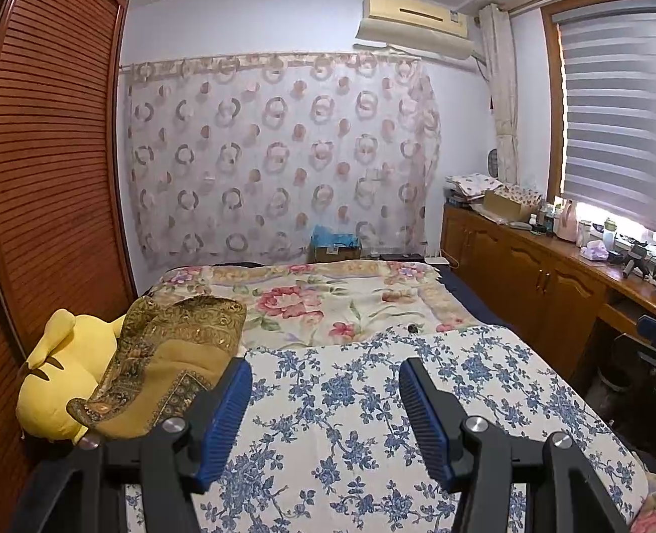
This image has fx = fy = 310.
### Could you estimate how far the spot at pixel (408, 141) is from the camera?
7 feet

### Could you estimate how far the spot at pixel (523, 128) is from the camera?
6 feet

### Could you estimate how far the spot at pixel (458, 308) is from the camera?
4 feet

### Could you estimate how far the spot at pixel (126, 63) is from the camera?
5 feet

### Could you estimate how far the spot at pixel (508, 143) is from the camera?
6 feet

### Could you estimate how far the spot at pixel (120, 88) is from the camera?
5 feet

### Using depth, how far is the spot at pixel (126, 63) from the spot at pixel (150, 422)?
8 feet

